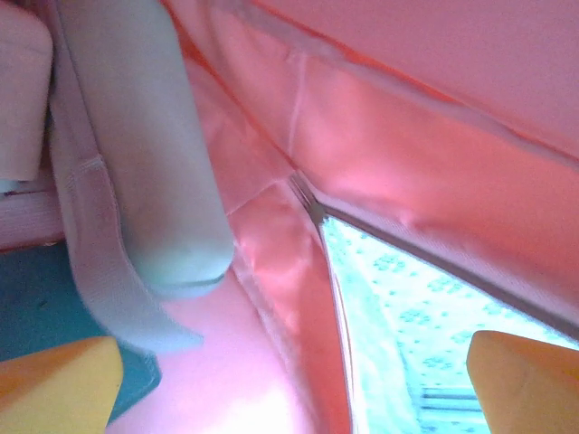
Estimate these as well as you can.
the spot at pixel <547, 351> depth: 7.6 centimeters.
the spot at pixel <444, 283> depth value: 53.4 centimeters.
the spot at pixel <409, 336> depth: 61.9 centimeters.
